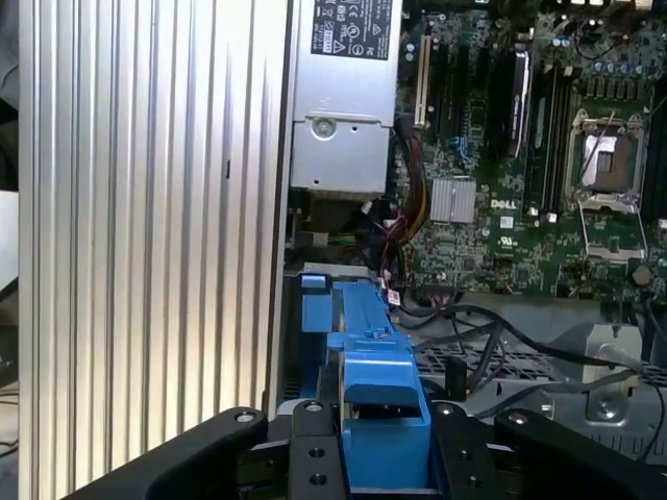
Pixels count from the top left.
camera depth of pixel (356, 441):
10.4 centimeters.
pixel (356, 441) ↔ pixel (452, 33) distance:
43.3 centimeters.
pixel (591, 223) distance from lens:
43.4 centimeters.
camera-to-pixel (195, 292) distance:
46.4 centimeters.
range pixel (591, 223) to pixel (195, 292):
43.6 centimeters.
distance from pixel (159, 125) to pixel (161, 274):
16.4 centimeters.
